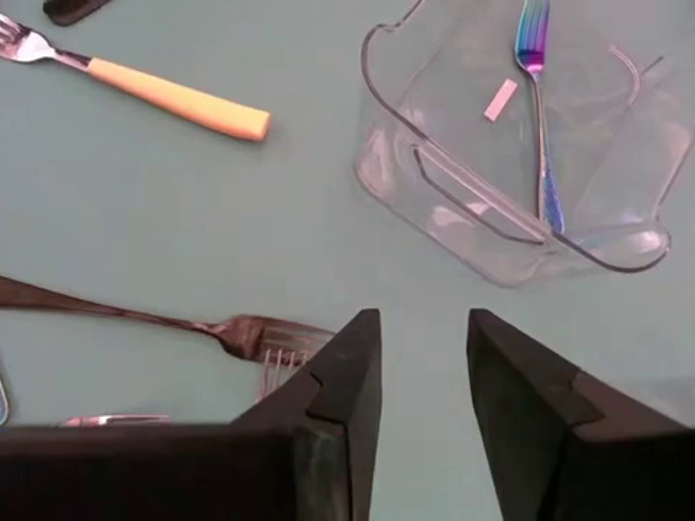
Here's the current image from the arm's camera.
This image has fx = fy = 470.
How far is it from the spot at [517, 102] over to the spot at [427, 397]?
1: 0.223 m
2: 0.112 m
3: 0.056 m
1
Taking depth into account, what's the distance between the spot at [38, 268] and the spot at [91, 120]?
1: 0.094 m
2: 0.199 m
1
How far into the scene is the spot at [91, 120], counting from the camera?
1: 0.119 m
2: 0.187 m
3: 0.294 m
3
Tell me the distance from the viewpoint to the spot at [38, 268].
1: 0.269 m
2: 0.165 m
1
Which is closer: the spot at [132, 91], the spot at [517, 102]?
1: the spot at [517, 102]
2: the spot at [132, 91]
2
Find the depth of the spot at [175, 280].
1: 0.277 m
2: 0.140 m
1
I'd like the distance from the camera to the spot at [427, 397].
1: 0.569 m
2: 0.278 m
2
